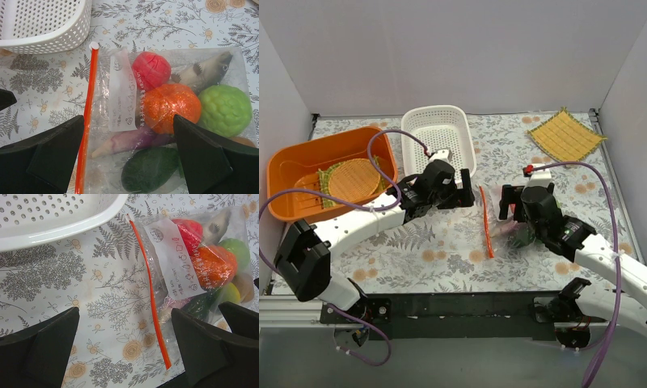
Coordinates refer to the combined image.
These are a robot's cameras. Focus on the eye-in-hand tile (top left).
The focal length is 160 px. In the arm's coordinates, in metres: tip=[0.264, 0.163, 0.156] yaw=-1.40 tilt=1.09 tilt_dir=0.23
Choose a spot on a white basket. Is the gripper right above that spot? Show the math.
White basket: at (44, 36)
Where the gripper would land: (135, 123)
Offset right in the picture ≈ -0.137 m
Offset up in the picture ≈ 0.133 m
Picture right, in the arm's axes = (cos(yaw), sin(yaw)) = (cos(-1.40), sin(-1.40)) = (0.170, -0.985)
Picture up, in the arm's axes = (-sin(yaw), cos(yaw)) = (0.985, 0.170)
Move = offset right × picture right + offset up × picture up = -0.137 × (0.170, -0.985) + 0.133 × (0.985, 0.170) = (0.108, 0.158) m
New position = tip + move = (0.264, 0.163) + (0.108, 0.158) = (0.372, 0.321) m
Length of the move = √(0.108² + 0.158²) = 0.191 m
Lined up (within 0.02 m)? 0.191 ≥ 0.02, so no
